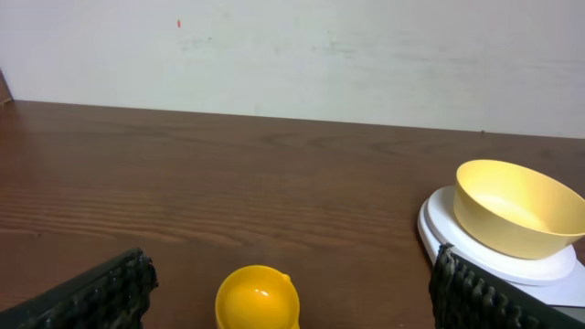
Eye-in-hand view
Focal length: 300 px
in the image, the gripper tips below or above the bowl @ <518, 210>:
Below.
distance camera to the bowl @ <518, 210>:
33 cm.
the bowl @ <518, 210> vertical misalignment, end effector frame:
12 cm down.
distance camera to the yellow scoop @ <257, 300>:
25 cm.
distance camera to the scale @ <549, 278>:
27 cm.
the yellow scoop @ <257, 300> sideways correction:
3 cm left.
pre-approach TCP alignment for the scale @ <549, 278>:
24 cm right / 14 cm down.
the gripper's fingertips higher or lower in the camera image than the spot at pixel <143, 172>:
Lower.
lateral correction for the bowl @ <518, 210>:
Right.
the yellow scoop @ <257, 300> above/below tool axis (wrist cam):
14 cm down.
